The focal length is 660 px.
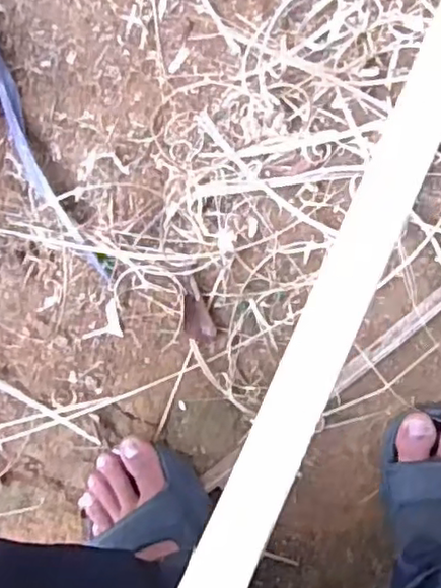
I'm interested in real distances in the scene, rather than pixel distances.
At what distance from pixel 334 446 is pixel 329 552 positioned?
0.351 feet

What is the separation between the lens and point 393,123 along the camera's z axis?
34.2 centimetres

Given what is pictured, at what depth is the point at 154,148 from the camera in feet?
1.945

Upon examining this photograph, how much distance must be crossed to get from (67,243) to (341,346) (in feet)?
1.159

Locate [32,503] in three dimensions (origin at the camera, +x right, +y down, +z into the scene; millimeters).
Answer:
(-183, 208, 700)

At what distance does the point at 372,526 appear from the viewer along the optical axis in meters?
0.600

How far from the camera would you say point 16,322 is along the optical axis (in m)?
0.665

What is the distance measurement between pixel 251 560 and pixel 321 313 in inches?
4.80

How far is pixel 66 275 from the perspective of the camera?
637 millimetres

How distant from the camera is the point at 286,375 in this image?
32.9 centimetres

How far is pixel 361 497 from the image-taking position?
23.50 inches

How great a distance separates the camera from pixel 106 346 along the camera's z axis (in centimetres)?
65.0

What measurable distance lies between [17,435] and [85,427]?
7.7 centimetres

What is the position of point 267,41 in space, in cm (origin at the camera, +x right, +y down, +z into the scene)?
(4.0, -20.9, 53.2)

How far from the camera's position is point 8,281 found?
65.9cm

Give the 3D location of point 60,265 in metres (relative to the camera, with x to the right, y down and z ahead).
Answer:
(-0.146, -0.028, 0.639)

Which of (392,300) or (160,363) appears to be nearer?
(392,300)

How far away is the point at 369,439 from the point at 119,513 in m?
0.237

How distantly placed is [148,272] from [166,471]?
0.599 feet
